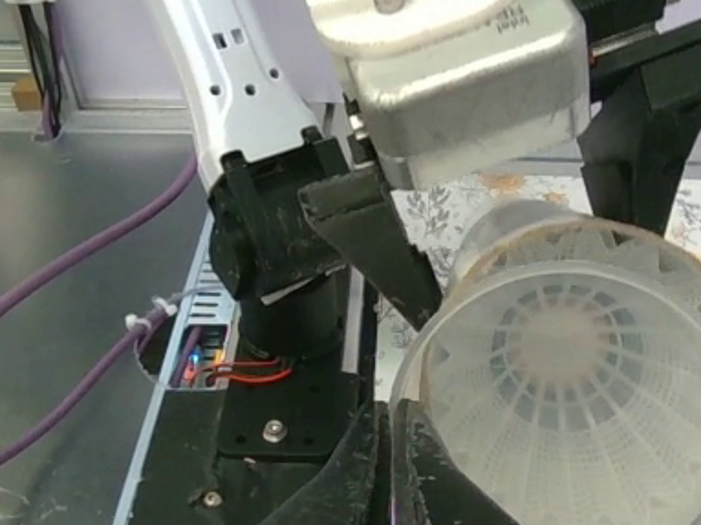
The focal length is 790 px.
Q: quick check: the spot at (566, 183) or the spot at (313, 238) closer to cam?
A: That's the spot at (313, 238).
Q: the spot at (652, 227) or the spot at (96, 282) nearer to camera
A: It looks like the spot at (652, 227) is nearer.
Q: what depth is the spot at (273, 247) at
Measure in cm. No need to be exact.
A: It's about 42 centimetres away.
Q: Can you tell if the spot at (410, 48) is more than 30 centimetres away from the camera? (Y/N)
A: N
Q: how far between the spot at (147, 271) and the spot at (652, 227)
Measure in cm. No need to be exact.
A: Straight line: 43 centimetres.
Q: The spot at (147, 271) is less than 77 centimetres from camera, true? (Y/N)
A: Y
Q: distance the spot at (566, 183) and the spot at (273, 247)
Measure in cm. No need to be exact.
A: Straight line: 34 centimetres.
